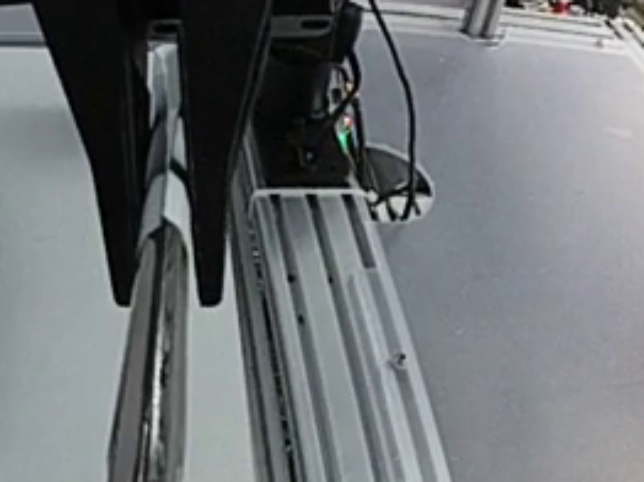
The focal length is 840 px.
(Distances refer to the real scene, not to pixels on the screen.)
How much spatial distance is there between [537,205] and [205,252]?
586 millimetres

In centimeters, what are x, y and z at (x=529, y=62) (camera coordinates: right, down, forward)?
(23.9, -19.7, 91.9)

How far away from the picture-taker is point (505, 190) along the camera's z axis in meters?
0.733

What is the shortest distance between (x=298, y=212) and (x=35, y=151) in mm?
222

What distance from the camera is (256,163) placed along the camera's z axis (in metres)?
0.684

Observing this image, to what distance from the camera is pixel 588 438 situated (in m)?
0.550

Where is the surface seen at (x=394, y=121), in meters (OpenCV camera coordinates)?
(0.069, -0.109, 0.774)

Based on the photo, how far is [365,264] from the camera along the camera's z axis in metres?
0.624

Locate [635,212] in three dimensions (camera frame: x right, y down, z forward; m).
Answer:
(0.295, -0.026, 0.752)

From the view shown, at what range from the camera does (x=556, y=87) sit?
89.2 cm

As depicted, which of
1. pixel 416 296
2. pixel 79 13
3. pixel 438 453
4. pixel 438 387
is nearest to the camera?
pixel 79 13

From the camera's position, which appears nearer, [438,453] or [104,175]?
[104,175]

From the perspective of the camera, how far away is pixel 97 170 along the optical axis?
0.178 m

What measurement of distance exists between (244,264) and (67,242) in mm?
131

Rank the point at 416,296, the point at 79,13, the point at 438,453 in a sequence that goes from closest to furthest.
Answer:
the point at 79,13
the point at 438,453
the point at 416,296

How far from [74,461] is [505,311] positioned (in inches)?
13.06

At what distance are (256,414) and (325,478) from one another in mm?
66

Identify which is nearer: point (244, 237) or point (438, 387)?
point (438, 387)

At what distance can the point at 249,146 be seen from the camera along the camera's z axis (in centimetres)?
69.9

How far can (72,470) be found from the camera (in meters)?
0.462

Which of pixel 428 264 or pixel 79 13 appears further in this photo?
pixel 428 264

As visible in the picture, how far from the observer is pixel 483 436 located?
21.05 inches

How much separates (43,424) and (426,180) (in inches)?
15.12
